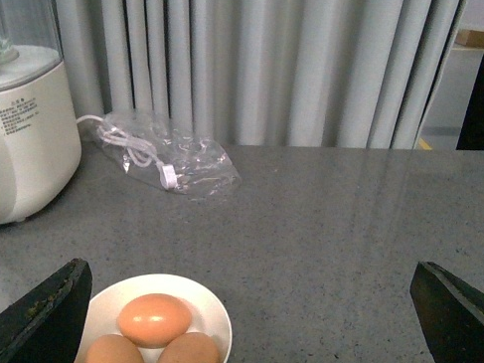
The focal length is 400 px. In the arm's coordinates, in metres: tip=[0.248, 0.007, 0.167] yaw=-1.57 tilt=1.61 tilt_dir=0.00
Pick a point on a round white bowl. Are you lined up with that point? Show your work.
Round white bowl: at (117, 300)
Where the gripper would land if lowered vertically: below the picture
Error right in the picture ≈ -0.088 m
Error up in the picture ≈ 0.161 m
Picture right, in the arm's axes = (cos(yaw), sin(yaw)) = (cos(-1.57), sin(-1.57)) = (0.001, -1.000)
Picture up, in the arm's axes = (-sin(yaw), cos(yaw)) = (1.000, 0.001)
Move = error right × picture right + error up × picture up = -0.088 × (0.001, -1.000) + 0.161 × (1.000, 0.001) = (0.161, 0.088) m
Goal = tip + move = (0.248, 0.007) + (0.161, 0.088) = (0.409, 0.095) m
Distance to move = √(0.161² + 0.088²) = 0.183 m
Lined up (within 0.02 m)? 0.183 ≥ 0.02, so no
